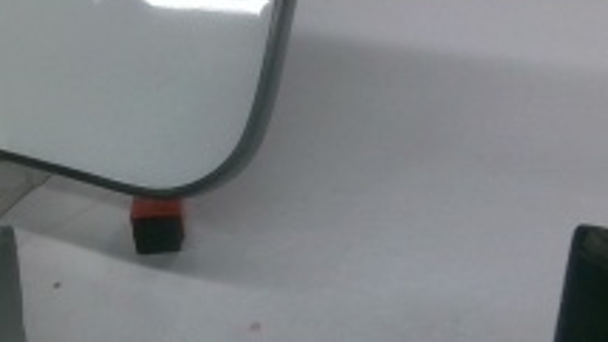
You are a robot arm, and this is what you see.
If I'm looking through this camera, how far away is the point at (346, 105) (inches)?
Answer: 10.6 inches
Estimate the camera's range to the point at (527, 122). Give it in inches.
Answer: 10.4 inches
What's the range from the camera to the point at (329, 139) (inches)?
Answer: 9.9 inches
Depth estimate for the point at (561, 38), please. Give it in inches.
Answer: 12.7 inches
Along the camera's viewing axis, how much farther is the point at (572, 108) than the point at (496, 207) (inches)?
Answer: 2.0 inches
Estimate the distance from the camera to the point at (57, 117). Give it in inches.
Answer: 7.2 inches
How far off is the point at (346, 105) from the point at (496, 207) (inches)?
Answer: 3.1 inches
